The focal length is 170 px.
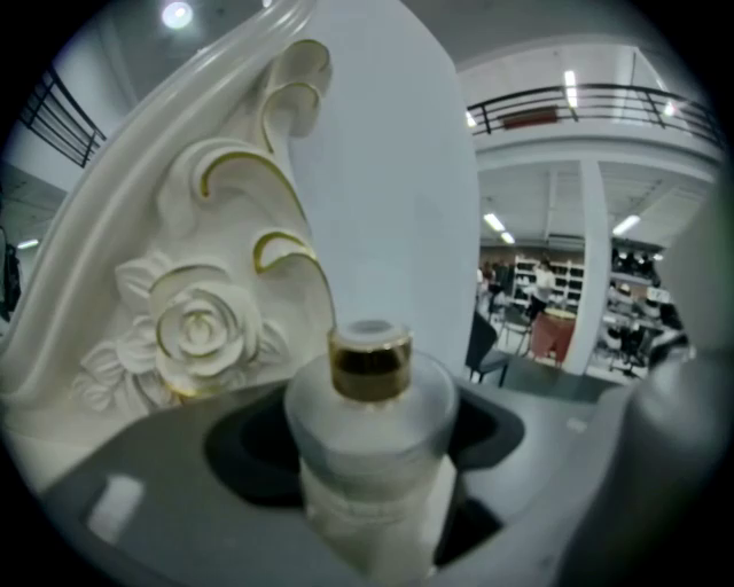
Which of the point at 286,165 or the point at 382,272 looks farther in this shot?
the point at 382,272

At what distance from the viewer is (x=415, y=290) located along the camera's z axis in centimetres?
29.3

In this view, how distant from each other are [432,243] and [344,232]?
196mm

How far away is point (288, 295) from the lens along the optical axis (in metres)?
0.11

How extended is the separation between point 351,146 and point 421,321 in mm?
302

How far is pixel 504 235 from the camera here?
3559mm

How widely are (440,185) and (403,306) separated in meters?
0.27

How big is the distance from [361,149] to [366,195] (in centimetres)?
6.4

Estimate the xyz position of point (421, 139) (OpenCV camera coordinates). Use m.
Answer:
(0.101, -0.296, 0.258)

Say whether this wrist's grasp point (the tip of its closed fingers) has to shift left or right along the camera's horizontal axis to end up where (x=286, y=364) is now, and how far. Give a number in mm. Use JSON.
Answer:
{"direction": "left", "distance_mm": 66}

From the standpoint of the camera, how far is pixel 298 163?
0.14 m

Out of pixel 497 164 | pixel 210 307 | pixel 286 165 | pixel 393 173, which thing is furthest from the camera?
pixel 497 164

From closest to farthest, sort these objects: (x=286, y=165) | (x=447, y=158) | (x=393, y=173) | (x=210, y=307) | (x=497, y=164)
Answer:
1. (x=210, y=307)
2. (x=286, y=165)
3. (x=393, y=173)
4. (x=447, y=158)
5. (x=497, y=164)

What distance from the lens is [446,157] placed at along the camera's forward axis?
0.33 m

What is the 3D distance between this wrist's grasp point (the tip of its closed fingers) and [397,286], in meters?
0.17

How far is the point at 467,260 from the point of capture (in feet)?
1.46

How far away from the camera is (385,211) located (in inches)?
8.86

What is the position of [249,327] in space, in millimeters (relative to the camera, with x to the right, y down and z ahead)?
(-63, 18, 81)

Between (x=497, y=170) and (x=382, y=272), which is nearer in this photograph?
(x=382, y=272)

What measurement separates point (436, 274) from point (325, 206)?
0.25 meters

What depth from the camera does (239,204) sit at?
0.257 ft

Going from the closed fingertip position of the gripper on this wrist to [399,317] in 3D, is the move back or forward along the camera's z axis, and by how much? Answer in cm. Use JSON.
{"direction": "forward", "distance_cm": 16.3}

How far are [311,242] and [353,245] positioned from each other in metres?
0.10

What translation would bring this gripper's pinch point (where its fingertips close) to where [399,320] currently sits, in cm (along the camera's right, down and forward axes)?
(4.2, -1.0, 16.4)

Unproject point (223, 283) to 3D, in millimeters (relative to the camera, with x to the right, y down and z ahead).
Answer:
(-77, -5, 75)

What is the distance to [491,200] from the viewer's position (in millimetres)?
2733

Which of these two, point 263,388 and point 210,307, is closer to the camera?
point 210,307
